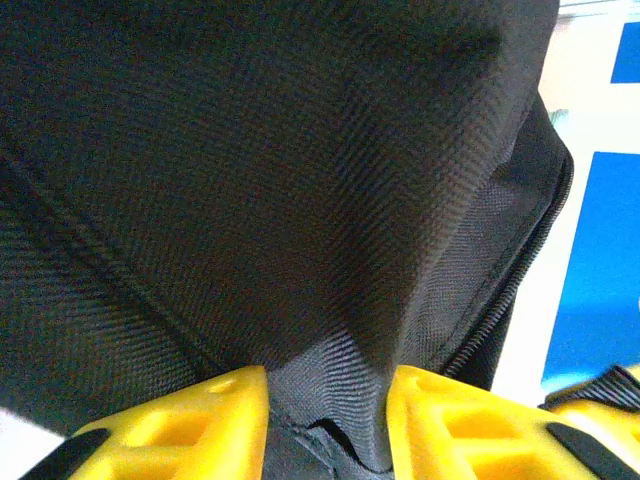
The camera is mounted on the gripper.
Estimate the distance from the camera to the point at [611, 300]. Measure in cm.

63

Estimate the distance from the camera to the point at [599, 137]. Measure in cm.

64

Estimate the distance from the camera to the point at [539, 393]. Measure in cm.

68

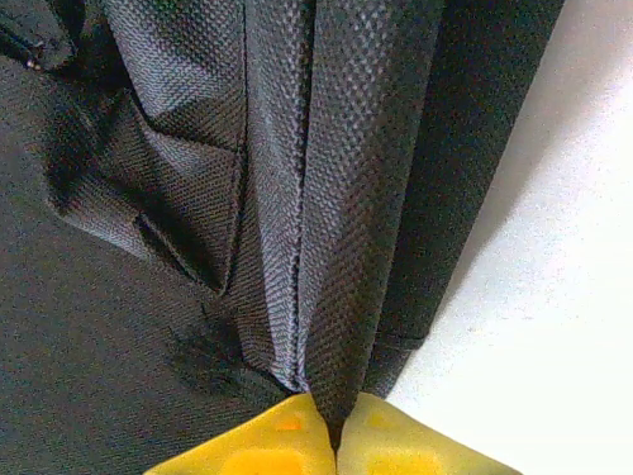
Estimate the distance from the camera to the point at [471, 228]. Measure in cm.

11

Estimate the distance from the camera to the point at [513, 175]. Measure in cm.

11

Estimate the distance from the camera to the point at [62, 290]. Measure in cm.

21

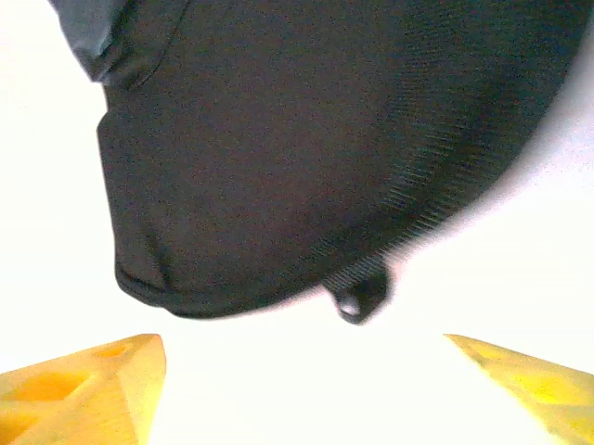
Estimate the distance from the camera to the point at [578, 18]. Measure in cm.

12

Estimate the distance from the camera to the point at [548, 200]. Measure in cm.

14

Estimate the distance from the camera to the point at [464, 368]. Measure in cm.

8

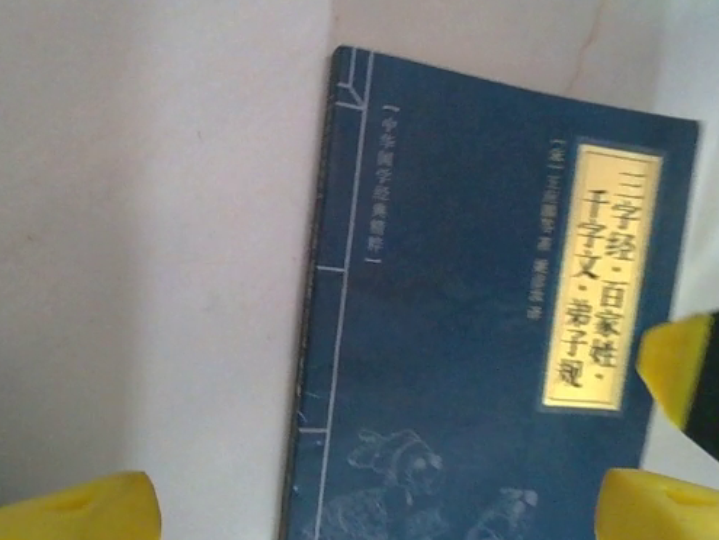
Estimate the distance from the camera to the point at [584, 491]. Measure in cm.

20

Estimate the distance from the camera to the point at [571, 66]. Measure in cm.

21

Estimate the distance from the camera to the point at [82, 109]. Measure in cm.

15

